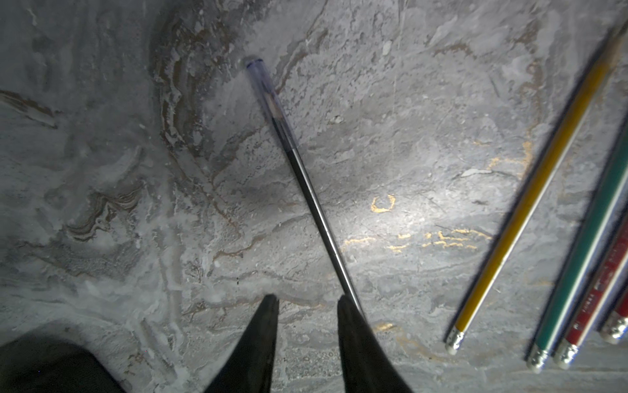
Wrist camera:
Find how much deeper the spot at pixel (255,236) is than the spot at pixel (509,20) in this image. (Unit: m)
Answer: 0.052
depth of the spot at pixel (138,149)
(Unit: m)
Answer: 0.149
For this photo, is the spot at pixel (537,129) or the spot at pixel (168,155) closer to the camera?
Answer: spot at pixel (537,129)
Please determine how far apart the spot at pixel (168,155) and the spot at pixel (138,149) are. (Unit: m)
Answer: 0.022
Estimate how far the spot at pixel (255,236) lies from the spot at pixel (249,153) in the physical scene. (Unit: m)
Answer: 0.054
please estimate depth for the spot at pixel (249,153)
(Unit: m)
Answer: 0.137
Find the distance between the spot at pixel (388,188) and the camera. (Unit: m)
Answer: 0.130
